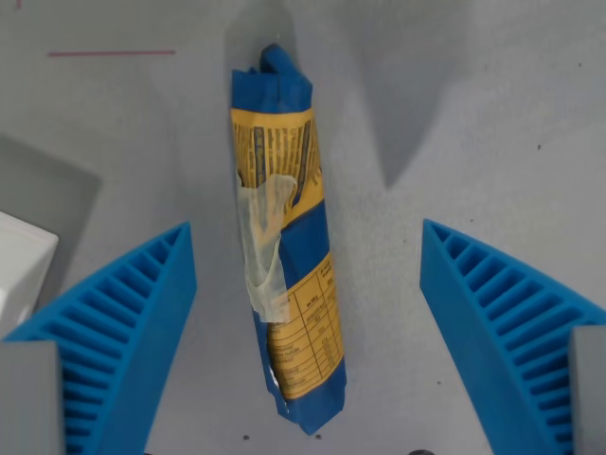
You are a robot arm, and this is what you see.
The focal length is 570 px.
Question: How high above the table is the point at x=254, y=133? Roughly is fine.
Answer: 3 cm.

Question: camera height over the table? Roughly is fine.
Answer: 22 cm.

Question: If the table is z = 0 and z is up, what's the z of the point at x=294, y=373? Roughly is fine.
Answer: 3 cm.

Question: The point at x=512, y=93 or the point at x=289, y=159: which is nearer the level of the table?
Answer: The point at x=512, y=93.

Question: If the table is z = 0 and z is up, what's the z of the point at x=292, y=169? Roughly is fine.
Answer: 3 cm.

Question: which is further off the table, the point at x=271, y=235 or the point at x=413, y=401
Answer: The point at x=271, y=235.

